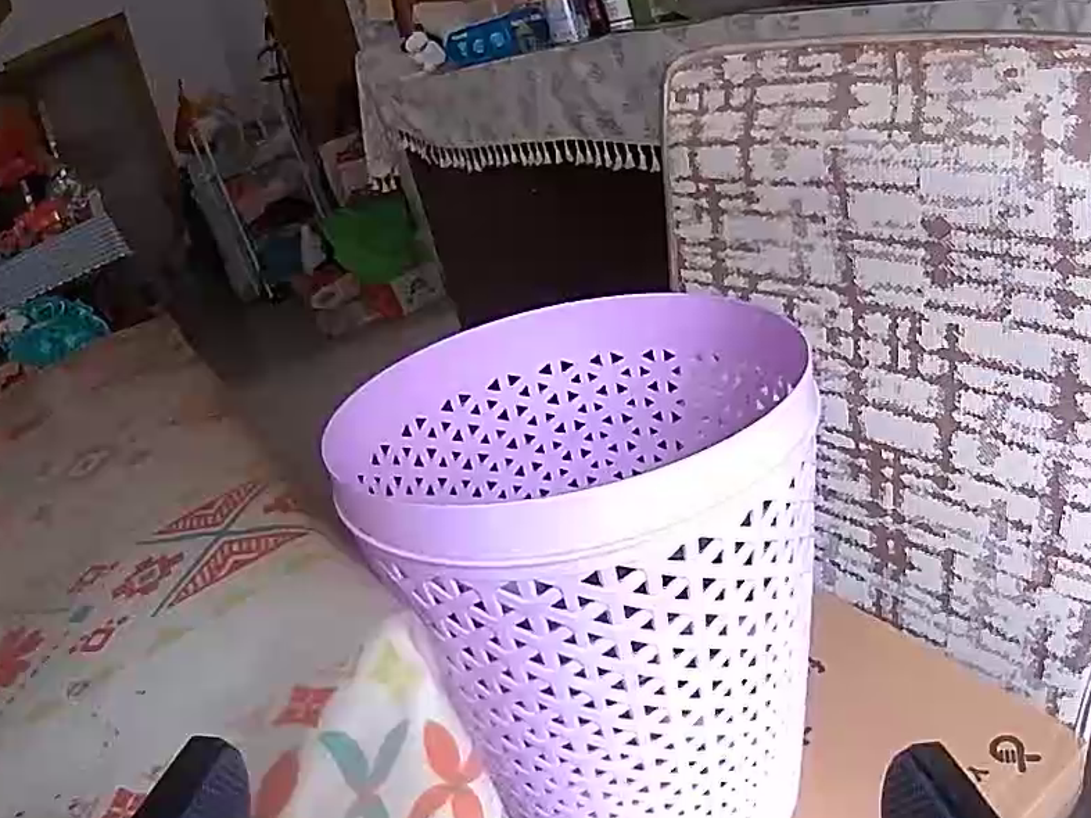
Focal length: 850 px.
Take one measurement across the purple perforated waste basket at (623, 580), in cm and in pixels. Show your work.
Actual size ≈ 29.7 cm
Edges: (510, 316), (789, 815)
Apparent size = √((789 − 510)² + (815 − 316)²) = 572 px
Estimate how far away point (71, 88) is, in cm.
398.5
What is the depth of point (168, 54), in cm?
415.8
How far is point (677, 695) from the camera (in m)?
0.32
